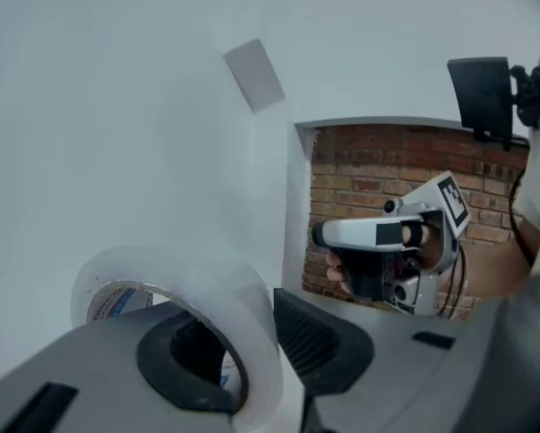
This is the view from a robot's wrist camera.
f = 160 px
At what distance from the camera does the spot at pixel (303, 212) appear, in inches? Around 29.5in
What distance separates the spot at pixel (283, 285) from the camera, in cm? Around 69.8cm
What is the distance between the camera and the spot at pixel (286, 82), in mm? Around 474mm
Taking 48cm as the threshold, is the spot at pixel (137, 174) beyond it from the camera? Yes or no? No
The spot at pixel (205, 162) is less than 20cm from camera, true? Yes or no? No
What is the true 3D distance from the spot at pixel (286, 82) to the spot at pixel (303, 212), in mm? Around 535mm
